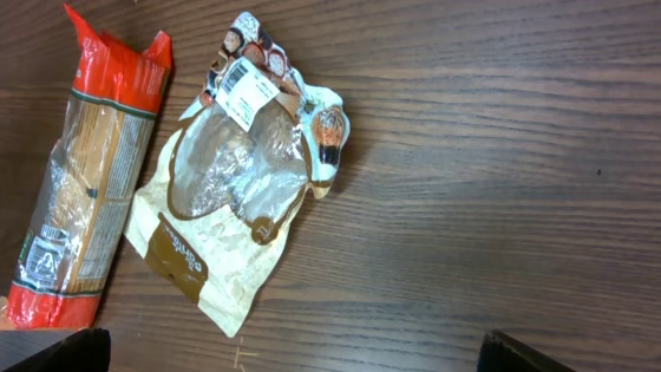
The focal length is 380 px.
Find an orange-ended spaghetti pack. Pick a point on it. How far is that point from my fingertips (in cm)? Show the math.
Where the fingertips would meet: pixel (289, 351), depth: about 9.5 cm
Orange-ended spaghetti pack: pixel (51, 301), depth: about 34.6 cm
Ahead = object depth - fingertip depth = 34.6 - 9.5 = 25.1 cm
Right of the fingertips: about -21.8 cm
Down from the fingertips: about 4.8 cm
Total distance = sqrt(ahead^2 + right^2 + down^2) = sqrt(25.1^2 + (-21.8)^2 + 4.8^2) = 33.6 cm
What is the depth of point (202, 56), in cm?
32.5
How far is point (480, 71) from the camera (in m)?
0.247
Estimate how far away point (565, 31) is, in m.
0.228
